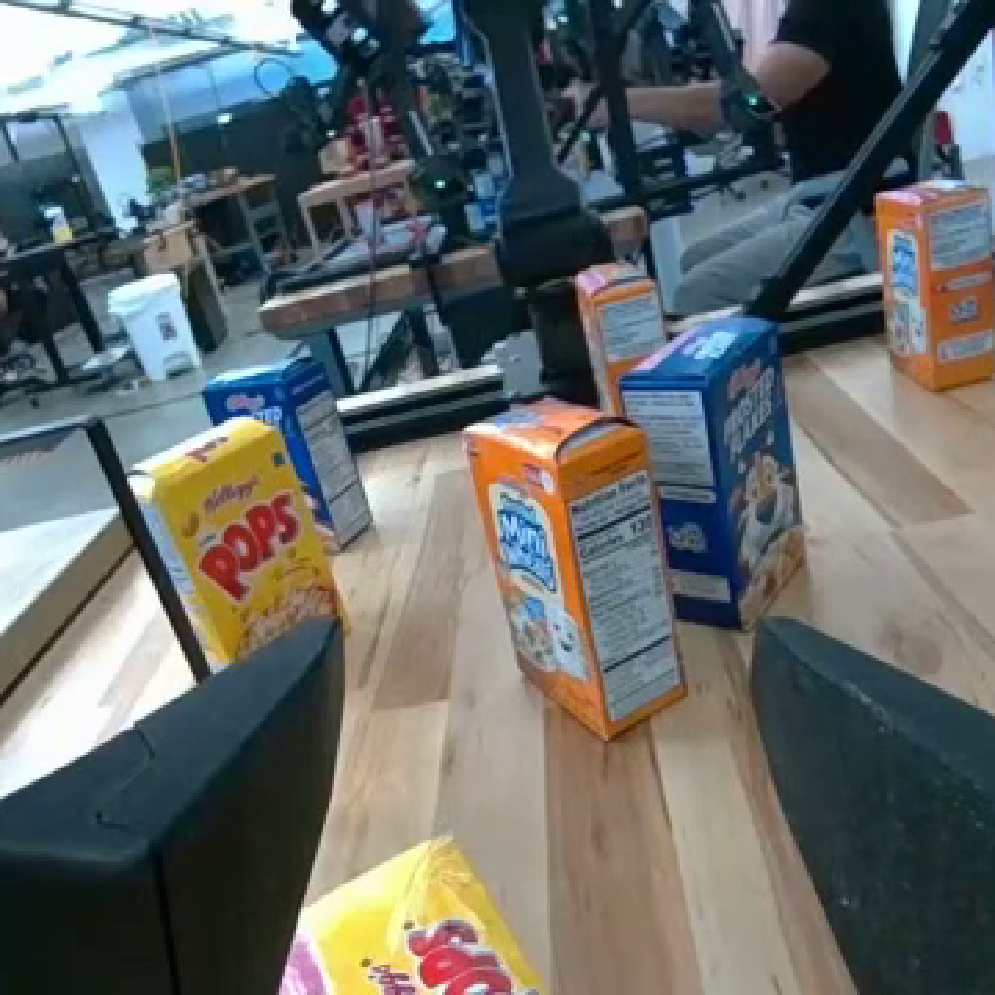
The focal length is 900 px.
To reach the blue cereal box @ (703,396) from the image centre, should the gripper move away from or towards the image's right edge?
towards
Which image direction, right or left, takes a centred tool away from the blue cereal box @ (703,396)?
left
